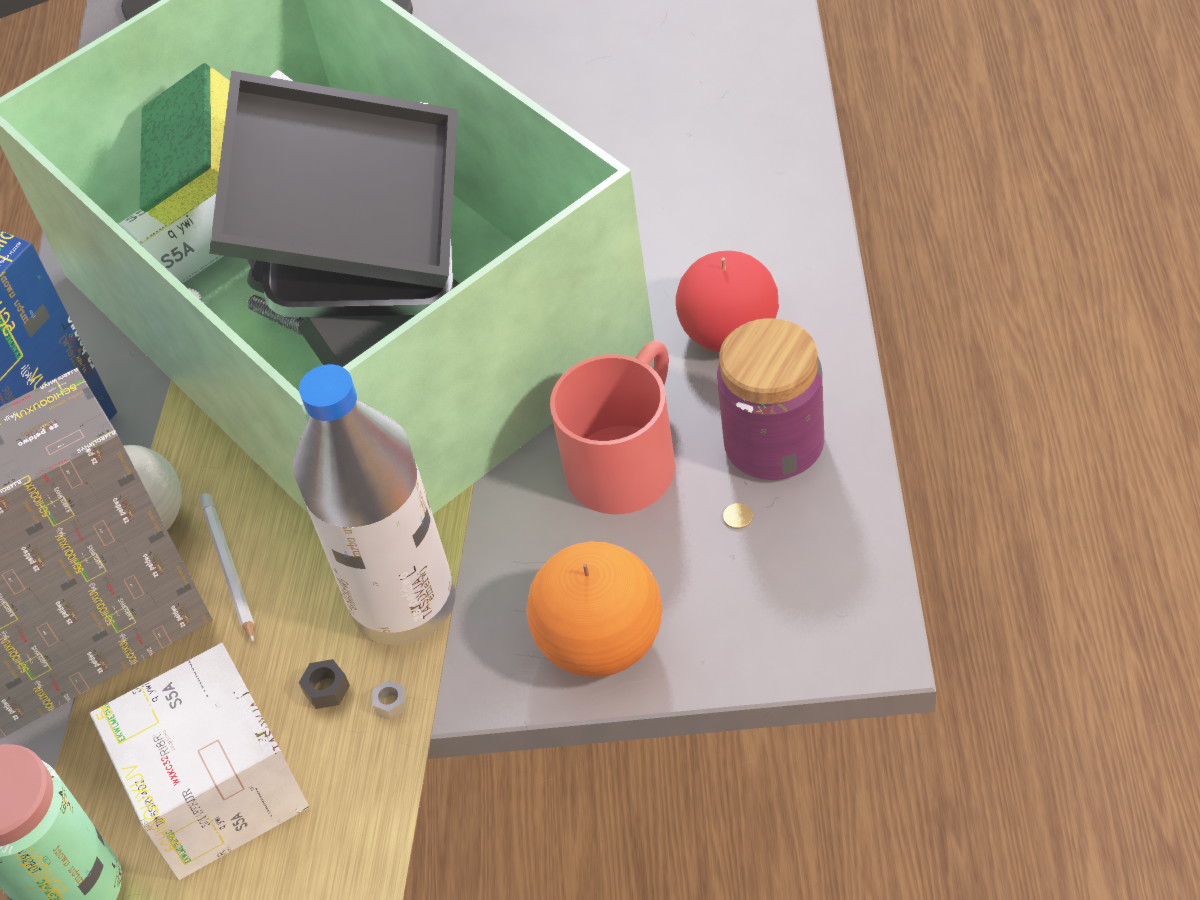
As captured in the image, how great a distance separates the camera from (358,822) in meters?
1.129

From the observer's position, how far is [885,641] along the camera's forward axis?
116.5 centimetres

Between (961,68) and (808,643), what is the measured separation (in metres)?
1.554

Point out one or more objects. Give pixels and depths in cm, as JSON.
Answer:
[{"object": "jar", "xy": [771, 399], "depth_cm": 118.0}, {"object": "mug", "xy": [614, 413], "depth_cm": 127.6}]

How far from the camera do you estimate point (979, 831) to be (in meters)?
1.879

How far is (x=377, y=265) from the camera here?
47.36 inches

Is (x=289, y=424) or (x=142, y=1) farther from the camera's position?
(x=142, y=1)

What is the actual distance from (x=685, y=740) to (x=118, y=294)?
0.881 m

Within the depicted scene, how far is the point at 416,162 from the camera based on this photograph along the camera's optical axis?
1259mm

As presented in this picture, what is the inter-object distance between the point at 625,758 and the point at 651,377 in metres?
0.835

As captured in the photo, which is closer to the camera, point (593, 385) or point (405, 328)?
point (405, 328)

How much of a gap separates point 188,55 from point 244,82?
17.8cm

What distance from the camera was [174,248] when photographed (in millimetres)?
1371

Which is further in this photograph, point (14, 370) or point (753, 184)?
point (753, 184)

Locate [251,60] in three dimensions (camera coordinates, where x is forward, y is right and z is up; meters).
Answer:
(1.436, -0.264, 0.294)

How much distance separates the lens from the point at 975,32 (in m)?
2.586

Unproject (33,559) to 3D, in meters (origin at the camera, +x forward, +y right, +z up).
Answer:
(1.103, -0.329, -0.064)

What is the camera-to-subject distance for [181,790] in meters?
1.073
